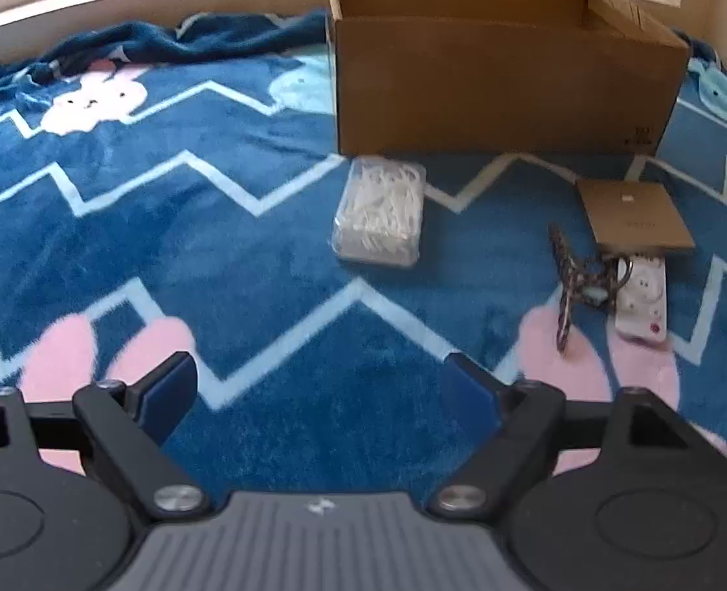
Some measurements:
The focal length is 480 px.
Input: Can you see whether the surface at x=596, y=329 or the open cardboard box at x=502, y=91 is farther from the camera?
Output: the open cardboard box at x=502, y=91
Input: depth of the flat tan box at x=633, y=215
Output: 33.4 centimeters
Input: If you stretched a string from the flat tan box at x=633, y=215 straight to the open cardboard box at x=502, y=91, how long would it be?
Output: 14.7 centimeters
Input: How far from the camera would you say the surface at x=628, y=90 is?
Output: 36.7 centimeters
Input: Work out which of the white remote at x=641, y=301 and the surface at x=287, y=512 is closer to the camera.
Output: the surface at x=287, y=512
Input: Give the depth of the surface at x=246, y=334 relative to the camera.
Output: 28.5 centimeters
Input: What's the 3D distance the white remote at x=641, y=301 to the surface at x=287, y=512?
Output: 31.0 centimeters
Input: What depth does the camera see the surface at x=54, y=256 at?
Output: 31.9 centimeters
